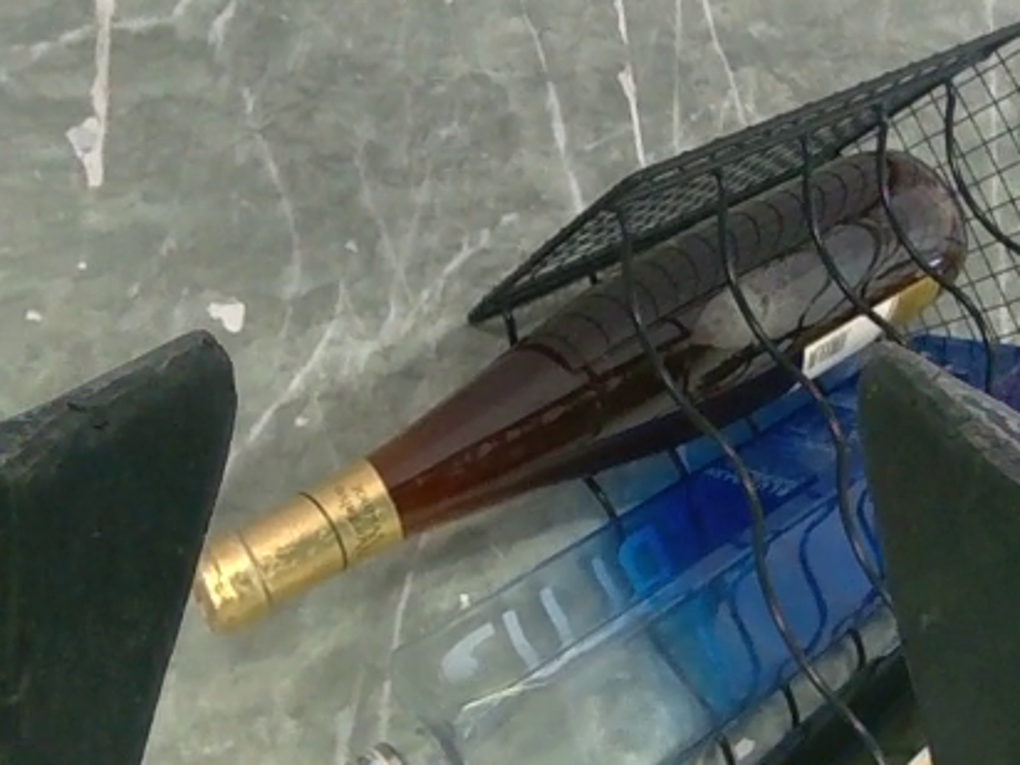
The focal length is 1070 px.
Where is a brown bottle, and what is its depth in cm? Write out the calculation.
Pixel: (568, 409)
Endpoints: (539, 325), (610, 467)
Size in the image = sqrt((610 - 539)^2 + (467 - 325)^2) = 159 px
True size: about 5.6 cm
Distance = focal length * true size / size in the image = 1070 * 5.6 / 159 = 37.7 cm
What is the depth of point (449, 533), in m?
0.393
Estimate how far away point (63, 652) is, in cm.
10.1
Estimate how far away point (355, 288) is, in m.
0.408
